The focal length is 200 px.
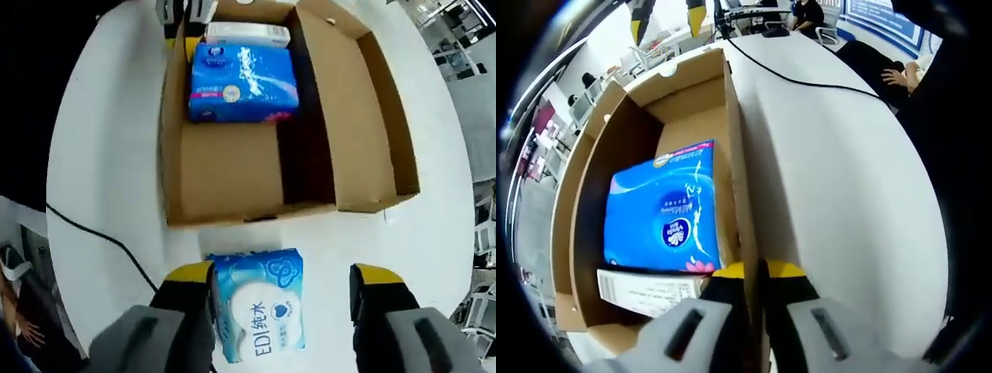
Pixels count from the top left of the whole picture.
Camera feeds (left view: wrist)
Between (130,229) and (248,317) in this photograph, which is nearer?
(248,317)

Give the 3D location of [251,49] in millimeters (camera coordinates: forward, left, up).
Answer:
(226, 2, 181)

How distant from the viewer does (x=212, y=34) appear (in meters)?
0.210

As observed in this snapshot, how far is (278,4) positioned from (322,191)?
0.925 feet

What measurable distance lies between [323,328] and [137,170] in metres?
0.364

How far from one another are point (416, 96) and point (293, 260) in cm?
55.7

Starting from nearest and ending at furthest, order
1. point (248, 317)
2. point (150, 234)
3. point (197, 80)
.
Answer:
point (248, 317)
point (197, 80)
point (150, 234)

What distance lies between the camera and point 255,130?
0.893 ft

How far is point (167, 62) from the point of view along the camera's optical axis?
266 millimetres

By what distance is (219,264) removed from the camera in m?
0.191

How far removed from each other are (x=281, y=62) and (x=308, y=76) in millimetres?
49

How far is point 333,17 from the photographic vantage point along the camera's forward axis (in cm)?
22.8

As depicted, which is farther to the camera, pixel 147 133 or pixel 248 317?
pixel 147 133

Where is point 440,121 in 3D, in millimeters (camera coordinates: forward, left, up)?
(387, -586, 194)

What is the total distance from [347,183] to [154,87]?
0.970ft

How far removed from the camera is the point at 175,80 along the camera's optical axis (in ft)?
0.652

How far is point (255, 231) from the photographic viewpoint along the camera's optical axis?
0.258 meters

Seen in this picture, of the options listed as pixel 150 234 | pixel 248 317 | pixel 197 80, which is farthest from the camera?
pixel 150 234

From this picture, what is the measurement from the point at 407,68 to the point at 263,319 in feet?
2.311

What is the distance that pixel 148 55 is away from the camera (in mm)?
262

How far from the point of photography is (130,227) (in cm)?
23.1

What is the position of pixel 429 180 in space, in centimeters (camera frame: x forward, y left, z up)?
(33.6, -42.6, 0.7)

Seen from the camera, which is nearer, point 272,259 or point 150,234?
point 272,259
